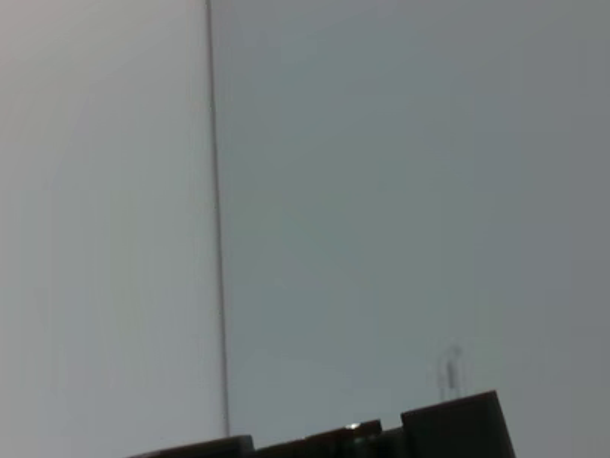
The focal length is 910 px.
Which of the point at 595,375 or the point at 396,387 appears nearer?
the point at 595,375

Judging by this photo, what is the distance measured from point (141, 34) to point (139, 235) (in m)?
0.175

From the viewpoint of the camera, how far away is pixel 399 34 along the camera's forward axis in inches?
24.63

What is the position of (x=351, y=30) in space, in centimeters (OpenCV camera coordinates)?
(3.3, -14.3, 66.8)

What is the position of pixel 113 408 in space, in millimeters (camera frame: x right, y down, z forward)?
(-158, 148, 748)

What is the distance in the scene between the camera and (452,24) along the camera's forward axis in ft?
1.924

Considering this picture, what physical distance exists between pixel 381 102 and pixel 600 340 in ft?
0.763

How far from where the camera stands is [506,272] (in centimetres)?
54.5

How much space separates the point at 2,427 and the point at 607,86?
1.644ft

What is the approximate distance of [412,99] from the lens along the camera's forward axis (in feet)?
2.013

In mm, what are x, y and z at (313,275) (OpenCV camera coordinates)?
(6, 36, 698)

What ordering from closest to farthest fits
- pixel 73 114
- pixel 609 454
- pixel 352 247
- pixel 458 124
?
pixel 609 454, pixel 458 124, pixel 352 247, pixel 73 114

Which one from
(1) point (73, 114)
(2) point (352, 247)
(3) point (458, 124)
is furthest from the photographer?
(1) point (73, 114)

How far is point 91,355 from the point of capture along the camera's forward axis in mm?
743

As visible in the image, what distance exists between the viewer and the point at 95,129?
2.523 feet

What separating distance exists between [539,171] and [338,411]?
245 millimetres

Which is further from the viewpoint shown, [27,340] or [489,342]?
[27,340]

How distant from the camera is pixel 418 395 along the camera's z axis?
0.603m

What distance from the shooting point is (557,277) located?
51.6 cm

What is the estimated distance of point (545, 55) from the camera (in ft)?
1.733

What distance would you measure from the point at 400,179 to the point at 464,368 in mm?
135

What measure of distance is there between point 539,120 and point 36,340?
42.5cm

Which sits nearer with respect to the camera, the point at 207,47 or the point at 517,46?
the point at 517,46
